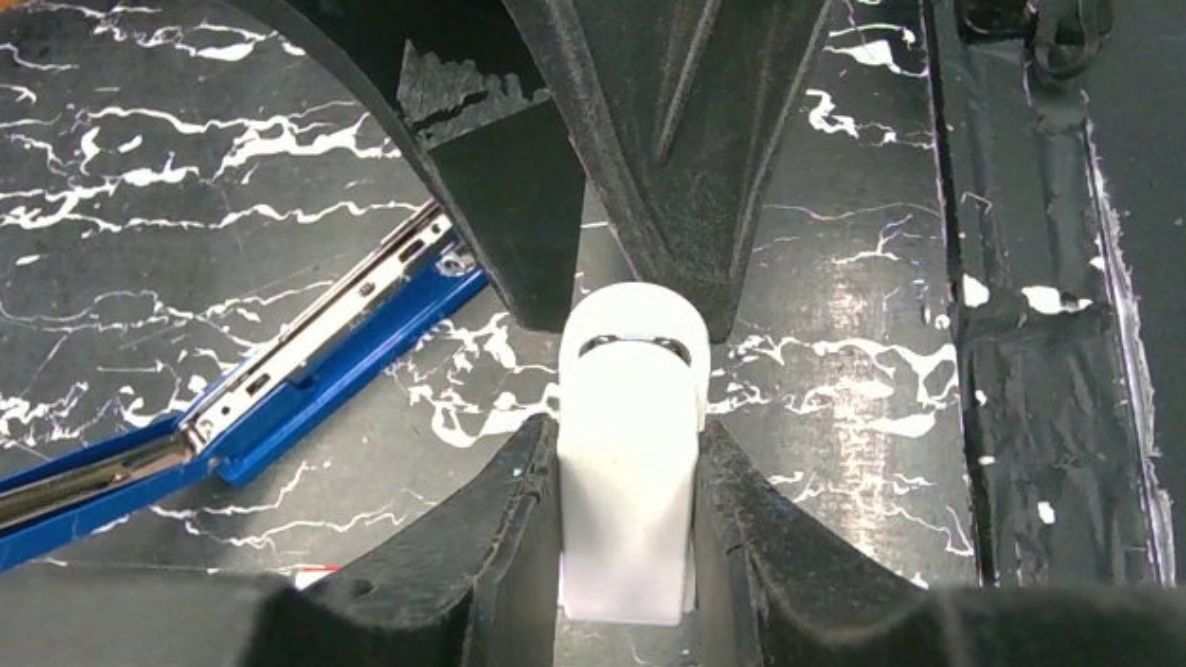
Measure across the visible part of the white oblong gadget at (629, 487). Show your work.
Physical size ≈ 6.0 cm
Endpoints: (624, 622), (638, 283)
Size in the image = √((638 - 624)² + (622 - 283)²) = 339 px
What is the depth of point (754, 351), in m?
0.342
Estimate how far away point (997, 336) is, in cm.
34.0
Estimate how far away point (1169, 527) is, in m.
0.311
